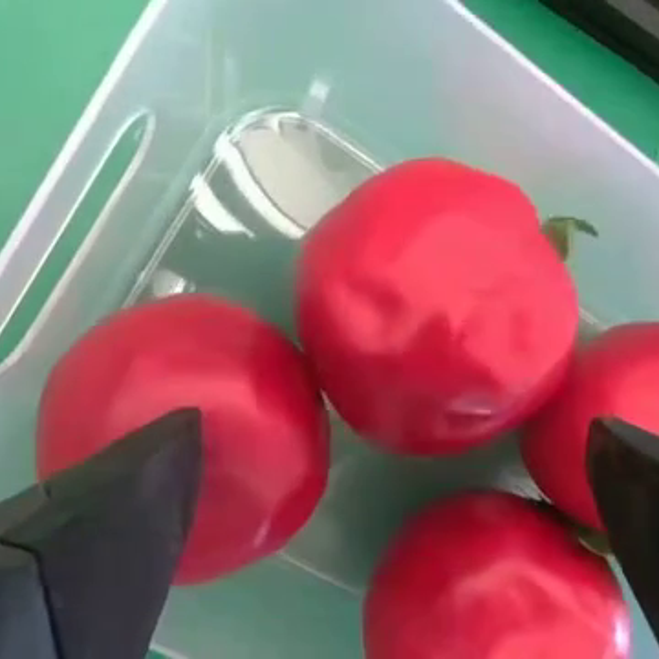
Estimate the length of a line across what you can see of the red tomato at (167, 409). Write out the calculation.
Physical span ≈ 6.0 cm
Edge pixels: (79, 341), (306, 517)
Apparent span = √((306 - 79)² + (517 - 341)²) = 287 px
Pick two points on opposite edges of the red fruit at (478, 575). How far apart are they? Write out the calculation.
Physical span ≈ 5.8 cm
Edge pixels: (376, 575), (612, 575)
Apparent span = 612 - 376 = 236 px
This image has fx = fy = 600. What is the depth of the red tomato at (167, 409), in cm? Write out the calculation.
Depth = focal length · physical span / apparent span = 600 · 6.0 / 287 = 12.5 cm
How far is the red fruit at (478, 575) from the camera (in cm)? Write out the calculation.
Depth = focal length · physical span / apparent span = 600 · 5.8 / 236 = 14.7 cm
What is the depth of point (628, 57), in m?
0.184
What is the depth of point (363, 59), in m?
0.172
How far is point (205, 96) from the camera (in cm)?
16.7
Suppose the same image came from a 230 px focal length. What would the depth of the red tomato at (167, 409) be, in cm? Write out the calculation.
Depth = focal length · physical span / apparent span = 230 · 6.0 / 287 = 4.8 cm
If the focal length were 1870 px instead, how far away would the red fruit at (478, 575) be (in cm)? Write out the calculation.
Depth = focal length · physical span / apparent span = 1870 · 5.8 / 236 = 46.0 cm
